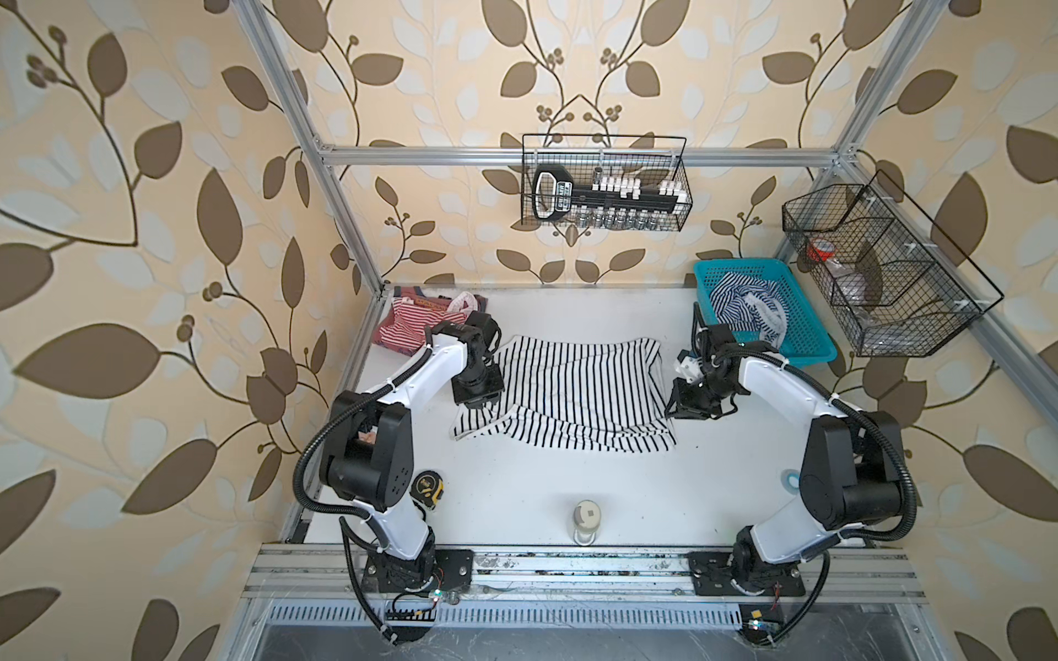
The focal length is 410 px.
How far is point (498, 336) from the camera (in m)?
0.788
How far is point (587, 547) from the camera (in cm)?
78.5
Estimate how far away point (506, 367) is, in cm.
103.7
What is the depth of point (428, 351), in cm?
58.7
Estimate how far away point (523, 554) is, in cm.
78.7
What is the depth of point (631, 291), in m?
1.220
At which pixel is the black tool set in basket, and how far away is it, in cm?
(663, 205), 84.8 cm
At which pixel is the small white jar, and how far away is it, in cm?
(587, 513), 72.2 cm
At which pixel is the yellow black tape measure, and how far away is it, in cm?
(427, 487), 82.8 cm
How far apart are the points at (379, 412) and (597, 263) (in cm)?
84.8
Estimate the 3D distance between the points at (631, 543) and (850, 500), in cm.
43.9
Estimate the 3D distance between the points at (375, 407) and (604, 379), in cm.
63.7
